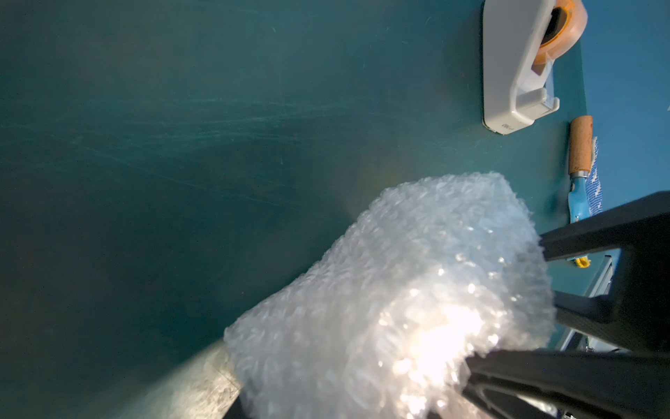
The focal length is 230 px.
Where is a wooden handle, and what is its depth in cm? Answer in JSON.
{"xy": [582, 124], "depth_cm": 31.5}
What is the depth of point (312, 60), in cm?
13.0
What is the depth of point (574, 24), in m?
0.188
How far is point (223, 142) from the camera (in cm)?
10.9
